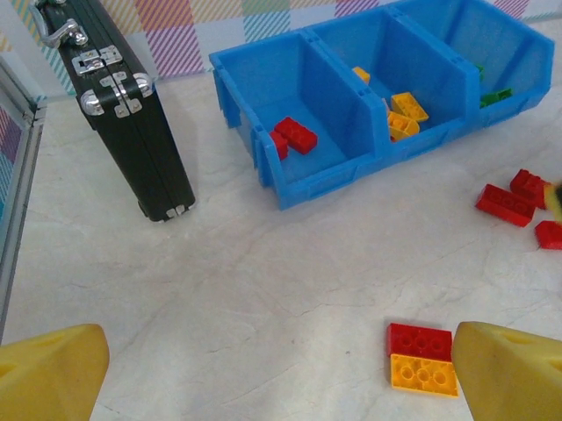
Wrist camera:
The span of the red lego at [496, 201] from edge to edge is 4 centimeters.
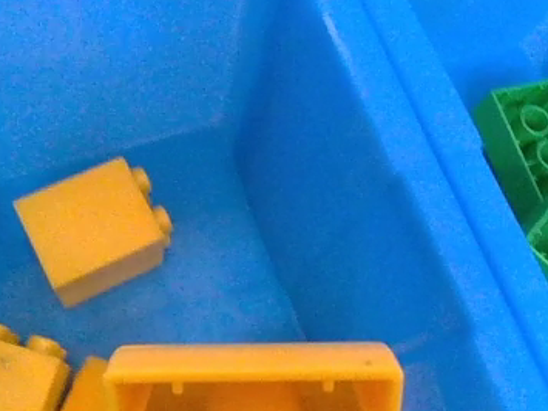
The span of the yellow brick at [94, 230] from edge to edge is 4 centimeters.
